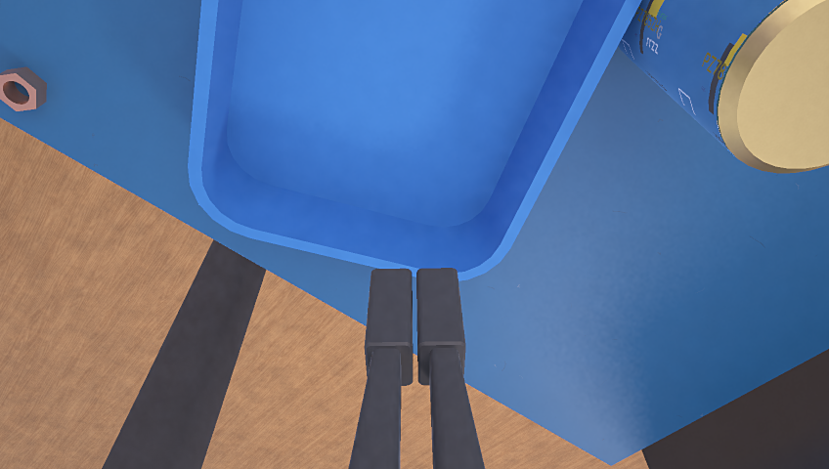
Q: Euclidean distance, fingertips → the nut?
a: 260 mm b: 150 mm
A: a
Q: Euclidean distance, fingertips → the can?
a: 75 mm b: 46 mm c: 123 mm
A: c
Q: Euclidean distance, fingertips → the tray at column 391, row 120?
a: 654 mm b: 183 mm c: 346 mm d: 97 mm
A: b
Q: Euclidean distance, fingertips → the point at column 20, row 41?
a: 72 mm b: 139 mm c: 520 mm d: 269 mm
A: d
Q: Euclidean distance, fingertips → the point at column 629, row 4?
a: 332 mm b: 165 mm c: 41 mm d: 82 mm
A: b
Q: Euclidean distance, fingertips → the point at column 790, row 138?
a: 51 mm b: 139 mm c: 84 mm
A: b
